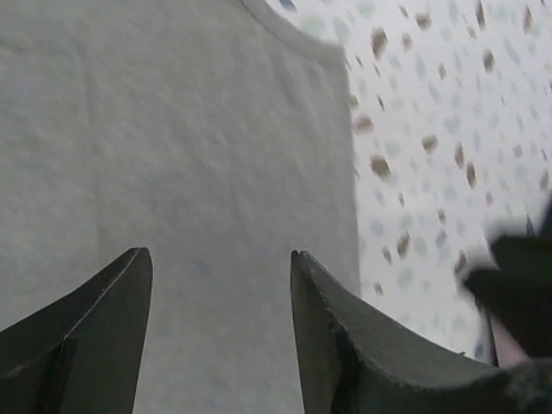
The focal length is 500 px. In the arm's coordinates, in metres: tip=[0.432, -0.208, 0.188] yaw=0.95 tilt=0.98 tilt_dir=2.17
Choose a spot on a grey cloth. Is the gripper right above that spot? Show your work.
Grey cloth: pixel (82, 85)
Spot straight below the gripper: (98, 230)
Offset right in the picture ≈ -0.011 m
Offset up in the picture ≈ 0.086 m
Picture right, in the arm's axes = (cos(yaw), sin(yaw)) = (cos(0.95), sin(0.95)) = (0.582, 0.813)
Picture up, in the arm's axes = (-sin(yaw), cos(yaw)) = (-0.813, 0.582)
Move = offset right * picture right + offset up * picture up = -0.011 * (0.582, 0.813) + 0.086 * (-0.813, 0.582) = (-0.076, 0.041) m
Target = tip + move = (0.432, -0.208) + (-0.076, 0.041) = (0.356, -0.167) m
Length of the move = sqrt((-0.076)^2 + 0.041^2) = 0.086 m
Lined up (within 0.02 m)? 0.086 >= 0.02, so no
